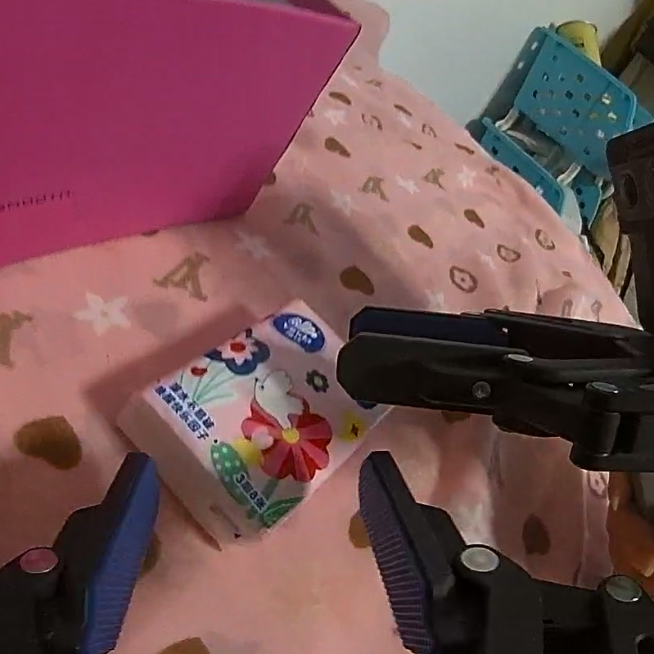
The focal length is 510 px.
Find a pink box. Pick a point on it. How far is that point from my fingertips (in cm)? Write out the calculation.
Where the fingertips would meet: pixel (259, 463), depth ~ 13.1 cm
Pink box: pixel (242, 432), depth ~ 13.5 cm
Ahead = object depth - fingertip depth = 13.5 - 13.1 = 0.4 cm
Right of the fingertips ~ -0.5 cm
Down from the fingertips ~ -0.7 cm
Straight-line distance = sqrt(ahead**2 + right**2 + down**2) = sqrt(0.4**2 + (-0.5)**2 + (-0.7)**2) = 0.9 cm
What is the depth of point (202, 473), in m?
0.127
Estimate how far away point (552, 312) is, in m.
0.298
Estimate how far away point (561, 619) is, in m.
0.062
